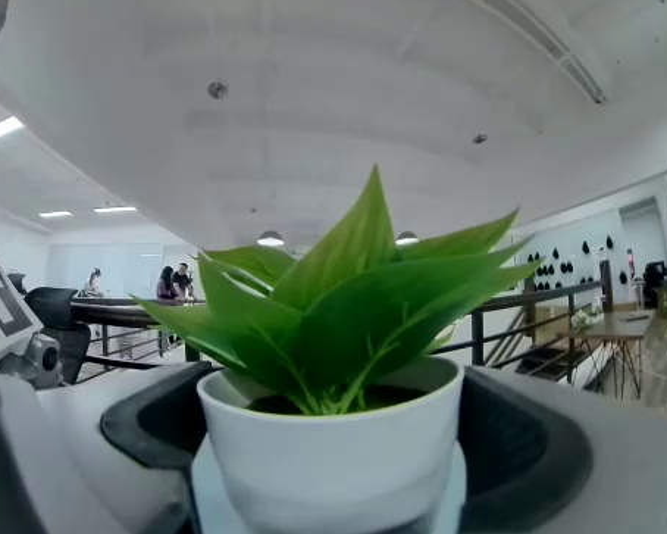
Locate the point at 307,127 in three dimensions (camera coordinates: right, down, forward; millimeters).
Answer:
(-387, -2113, 2994)

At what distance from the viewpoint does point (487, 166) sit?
3.592 metres

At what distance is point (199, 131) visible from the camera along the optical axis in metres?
2.774

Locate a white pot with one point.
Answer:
(331, 471)

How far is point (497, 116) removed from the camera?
8.145ft

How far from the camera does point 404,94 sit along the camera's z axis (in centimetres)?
238.6

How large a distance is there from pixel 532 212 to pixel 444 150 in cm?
184.3

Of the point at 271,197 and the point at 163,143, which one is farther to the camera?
the point at 271,197

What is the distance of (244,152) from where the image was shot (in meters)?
3.402

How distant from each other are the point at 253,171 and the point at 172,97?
1963 millimetres

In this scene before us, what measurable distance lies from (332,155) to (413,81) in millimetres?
1829

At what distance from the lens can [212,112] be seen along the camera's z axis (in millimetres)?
2484

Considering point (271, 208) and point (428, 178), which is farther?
point (271, 208)

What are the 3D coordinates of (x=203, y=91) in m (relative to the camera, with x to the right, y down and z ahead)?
(-1.668, -2.236, 2.127)

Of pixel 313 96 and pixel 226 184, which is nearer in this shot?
pixel 313 96

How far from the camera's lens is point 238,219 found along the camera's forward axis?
5.635 metres

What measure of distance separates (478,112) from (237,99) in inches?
134.07

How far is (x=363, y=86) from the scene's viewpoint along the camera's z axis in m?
2.286
